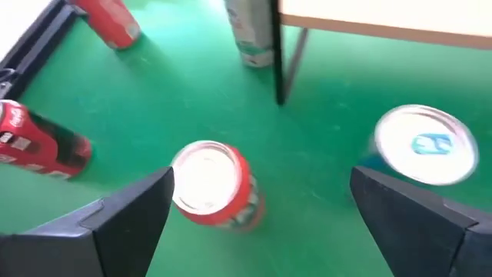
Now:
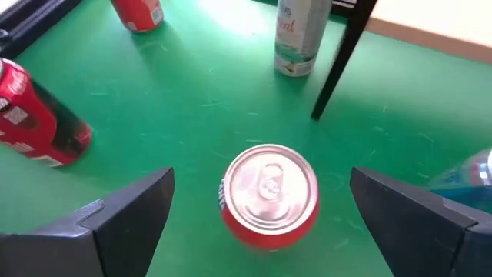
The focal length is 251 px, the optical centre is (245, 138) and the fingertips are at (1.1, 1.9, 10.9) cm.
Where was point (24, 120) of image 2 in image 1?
[28, 146]
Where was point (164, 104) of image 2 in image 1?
[149, 110]
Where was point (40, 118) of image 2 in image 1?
[41, 142]
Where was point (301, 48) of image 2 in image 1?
[255, 42]
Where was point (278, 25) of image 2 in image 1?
[232, 25]
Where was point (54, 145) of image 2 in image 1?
[59, 161]
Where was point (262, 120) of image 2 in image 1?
[234, 112]
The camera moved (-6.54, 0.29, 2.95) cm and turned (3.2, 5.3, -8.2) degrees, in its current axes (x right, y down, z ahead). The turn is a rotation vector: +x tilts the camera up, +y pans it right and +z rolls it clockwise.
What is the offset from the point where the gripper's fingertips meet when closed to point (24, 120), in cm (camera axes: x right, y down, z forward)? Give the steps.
In image 1: (28, 146)
Lens distortion: small
With the camera's turn undone = (28, 146) rotated by (-3.2, -5.3, 8.2) degrees = (-16, 126)
Parallax in x = -16 - 24 = -40 px
Pixels from centre = -16 - 245 = -261 px
Depth = (focal length * move right - pixels from centre * move ahead) / parallax = (251 * (-6.54) - (-261) * 2.95) / (-40) = (-1641.54 - (-769.95)) / (-40) = -871.59 / (-40) = 21.8 cm
Right of the camera ≈ -19.5 cm
Down from the camera ≈ -1.6 cm
Offset = (right, down, depth) - fingertips = (-19.5, -1.6, 21.8) - (1.1, 1.9, 10.9) = (-20.6, -3.5, 10.9) cm
Between the fingers? no
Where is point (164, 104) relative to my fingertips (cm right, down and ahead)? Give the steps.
In image 1: (149, 110)
Lens distortion: small
With the camera's turn undone = (149, 110) rotated by (-3.2, -5.3, 8.2) degrees = (126, 108)
Parallax in x = 126 - 164 = -38 px
Pixels from centre = 126 - 245 = -119 px
Depth = (focal length * move right - pixels from centre * move ahead) / parallax = (251 * (-6.54) - (-119) * 2.95) / (-38) = (-1641.54 - (-351.05)) / (-38) = -1290.49 / (-38) = 34.0 cm
Right of the camera = (x - centre x) * depth / focal length = (164 - 245) * 34.0 / 251 = -11.0 cm
Down from the camera = (y - centre y) * depth / focal length = (104 - 138) * 34.0 / 251 = -4.6 cm
Offset = (right, down, depth) - fingertips = (-11.0, -4.6, 34.0) - (1.1, 1.9, 10.9) = (-12.1, -6.5, 23.1) cm
Between the fingers? no
